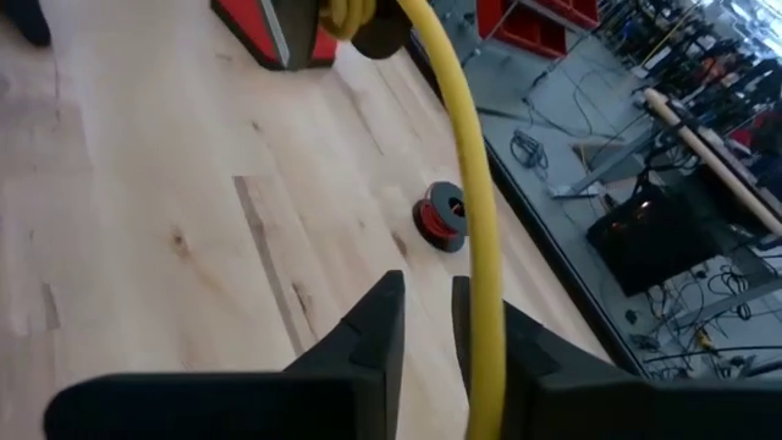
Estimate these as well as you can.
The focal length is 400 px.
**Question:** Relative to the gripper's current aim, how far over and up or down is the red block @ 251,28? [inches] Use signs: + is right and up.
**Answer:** -6.3, +4.0

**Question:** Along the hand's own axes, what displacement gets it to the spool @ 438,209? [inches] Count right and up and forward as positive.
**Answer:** +1.3, -2.6, +10.6

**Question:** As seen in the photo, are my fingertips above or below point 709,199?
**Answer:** below

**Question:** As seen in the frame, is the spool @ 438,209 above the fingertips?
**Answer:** yes

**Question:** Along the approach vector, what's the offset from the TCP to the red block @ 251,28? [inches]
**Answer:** 14.3

